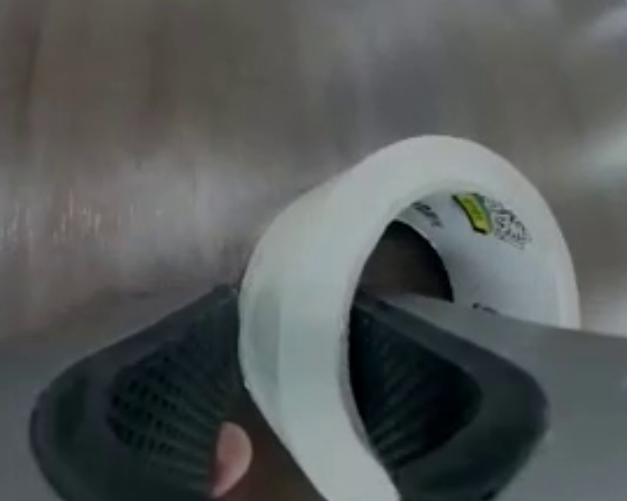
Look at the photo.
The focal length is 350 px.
Operator: What's the camera's distance to the surface at 66,61 (mm)?
Robot: 106 mm
Operator: Estimate how far the surface at 66,61 lies from the tape at 332,252 in the physical scene. In mm, please.
Robot: 125 mm
Operator: camera to the tape at 332,252 distance pls
In mm, please.
Robot: 92 mm
Operator: What's the distance from my viewpoint to the surface at 283,78 (mm)?
Robot: 142 mm
Operator: the depth at the surface at 315,329 (mm)?
Robot: 90 mm
Operator: The surface at 574,262 or the surface at 483,234, which one's closer?
Robot: the surface at 483,234
